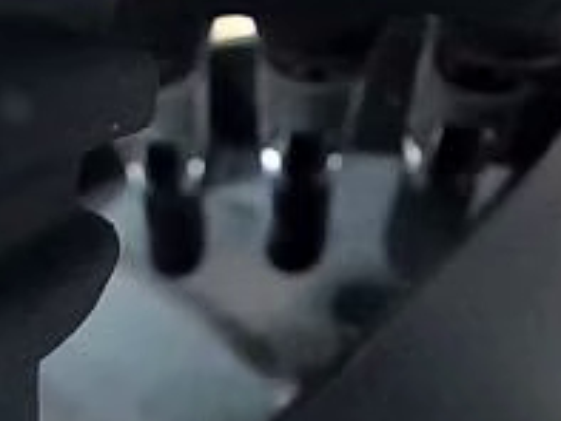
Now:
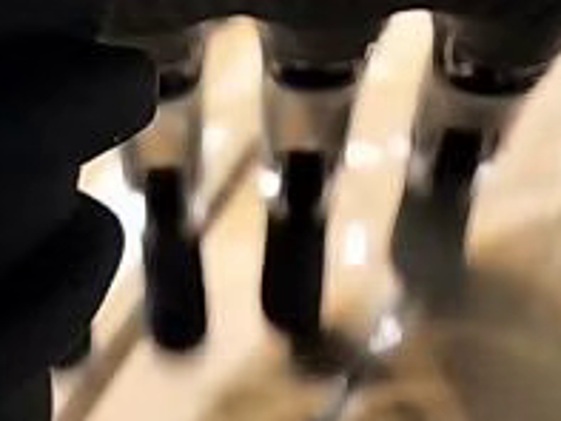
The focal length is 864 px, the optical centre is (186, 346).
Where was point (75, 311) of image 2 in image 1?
on the gripper
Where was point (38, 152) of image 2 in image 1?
on the gripper
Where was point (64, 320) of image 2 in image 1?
on the gripper
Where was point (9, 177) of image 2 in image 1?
on the gripper
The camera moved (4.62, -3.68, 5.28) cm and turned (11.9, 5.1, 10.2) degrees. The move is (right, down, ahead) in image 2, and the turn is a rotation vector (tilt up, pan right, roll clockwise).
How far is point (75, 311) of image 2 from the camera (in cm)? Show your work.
Same point in image 1: it moves with the camera, so can't triangulate
Depth by eye ≈ 7.5 cm
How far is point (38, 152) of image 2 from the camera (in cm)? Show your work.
Same point in image 1: it moves with the camera, so can't triangulate
Depth by eye ≈ 6.3 cm
